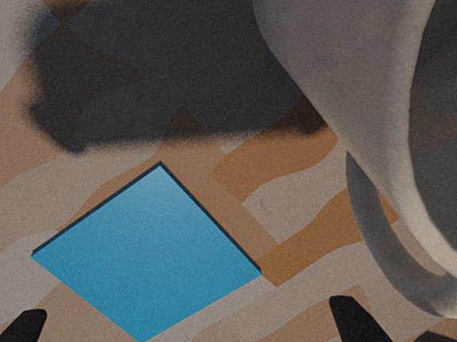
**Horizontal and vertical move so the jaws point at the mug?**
right: 1.1 inches and up: 3.1 inches

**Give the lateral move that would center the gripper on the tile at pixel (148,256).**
left: 0.8 inches

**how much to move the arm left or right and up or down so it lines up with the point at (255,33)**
right: 1.0 inches and up: 2.6 inches

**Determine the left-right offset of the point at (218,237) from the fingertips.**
right: 0.5 inches

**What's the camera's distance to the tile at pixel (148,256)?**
7.9 inches

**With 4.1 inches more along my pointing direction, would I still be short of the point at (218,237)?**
no

